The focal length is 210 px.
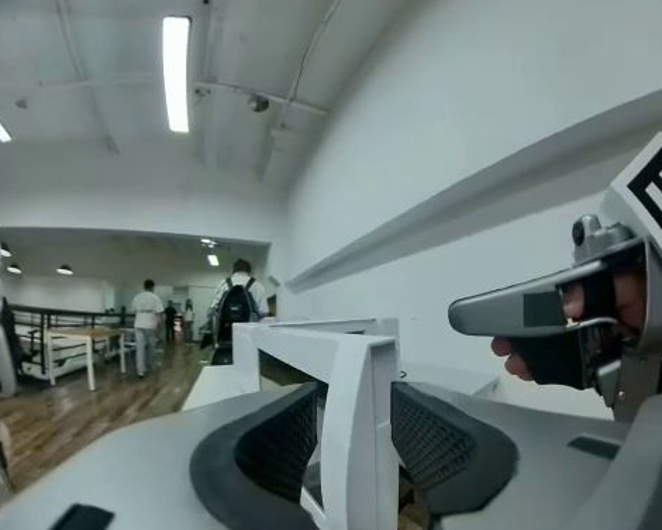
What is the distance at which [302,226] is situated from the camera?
2.40m

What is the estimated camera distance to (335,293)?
184.9cm

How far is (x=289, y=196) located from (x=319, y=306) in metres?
1.81

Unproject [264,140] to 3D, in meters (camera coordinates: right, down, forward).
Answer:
(-0.871, -1.585, 2.505)

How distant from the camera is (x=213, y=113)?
200.1 cm

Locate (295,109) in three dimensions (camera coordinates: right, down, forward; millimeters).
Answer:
(-402, -1614, 1969)

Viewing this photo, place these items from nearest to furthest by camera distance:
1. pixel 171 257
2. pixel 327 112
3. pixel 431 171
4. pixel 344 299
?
pixel 431 171, pixel 344 299, pixel 327 112, pixel 171 257

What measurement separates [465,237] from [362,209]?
0.64 m

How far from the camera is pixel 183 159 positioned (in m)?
2.77

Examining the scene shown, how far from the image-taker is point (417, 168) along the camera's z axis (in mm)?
875

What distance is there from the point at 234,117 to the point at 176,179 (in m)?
1.33

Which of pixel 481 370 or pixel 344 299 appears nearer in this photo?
pixel 481 370

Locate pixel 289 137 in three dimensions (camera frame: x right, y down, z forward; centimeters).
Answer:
(-51.4, -151.0, 234.8)

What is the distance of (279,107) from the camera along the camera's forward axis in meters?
2.02

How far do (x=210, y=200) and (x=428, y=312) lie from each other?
10.371 ft

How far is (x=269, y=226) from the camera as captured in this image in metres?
3.19

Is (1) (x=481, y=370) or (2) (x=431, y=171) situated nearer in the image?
(1) (x=481, y=370)

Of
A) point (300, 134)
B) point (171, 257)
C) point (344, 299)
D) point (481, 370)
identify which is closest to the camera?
point (481, 370)

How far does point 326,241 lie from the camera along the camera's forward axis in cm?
173.5

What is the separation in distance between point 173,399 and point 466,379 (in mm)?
3234

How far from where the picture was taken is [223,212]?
9.621 feet

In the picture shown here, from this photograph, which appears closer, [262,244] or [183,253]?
[262,244]

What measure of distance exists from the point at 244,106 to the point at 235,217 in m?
1.50
